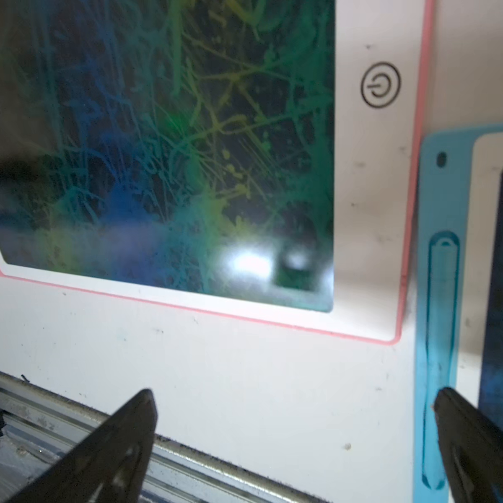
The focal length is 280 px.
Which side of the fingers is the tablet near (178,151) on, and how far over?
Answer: Left 5.1cm.
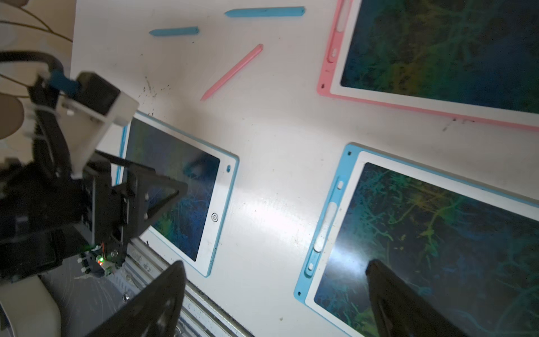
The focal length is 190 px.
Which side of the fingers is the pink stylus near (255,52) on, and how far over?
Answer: Left 2.4cm.
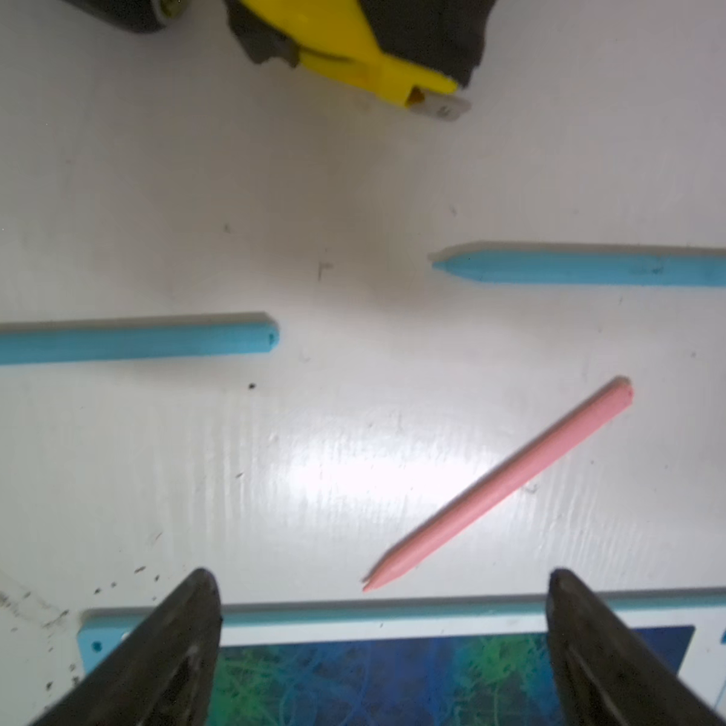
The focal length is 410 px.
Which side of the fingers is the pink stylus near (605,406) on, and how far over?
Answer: Right 7.9cm.
